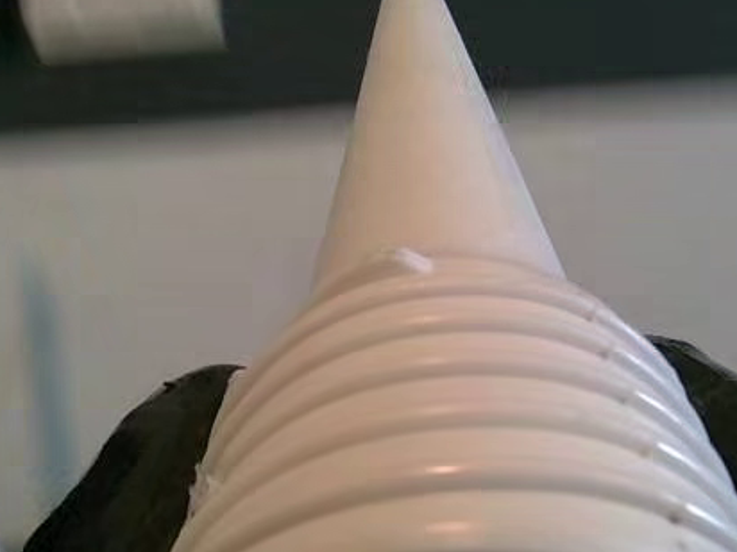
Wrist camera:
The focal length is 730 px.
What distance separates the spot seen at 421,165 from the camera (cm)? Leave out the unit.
9
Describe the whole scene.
A large pale object fills the centre of the view, with raised ridges around its wide near part and a smooth section that tapers away from the camera. Dark, rounded shapes sit on either side of it near the bottom. Behind it are a blurry light surface, a dark band along the top, a pale object in the top left corner and a faint bluish streak on the left.
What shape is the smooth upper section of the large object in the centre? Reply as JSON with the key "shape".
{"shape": "cone"}
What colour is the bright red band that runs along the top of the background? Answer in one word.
Black
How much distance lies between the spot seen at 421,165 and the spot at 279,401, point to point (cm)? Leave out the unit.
4
